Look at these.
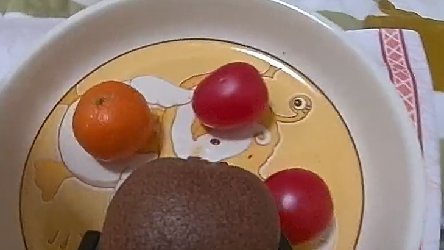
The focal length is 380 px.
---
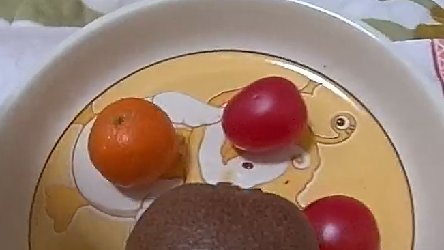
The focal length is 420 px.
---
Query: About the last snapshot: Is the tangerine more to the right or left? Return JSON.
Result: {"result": "left"}
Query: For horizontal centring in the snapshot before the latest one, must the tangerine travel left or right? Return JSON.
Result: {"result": "right"}
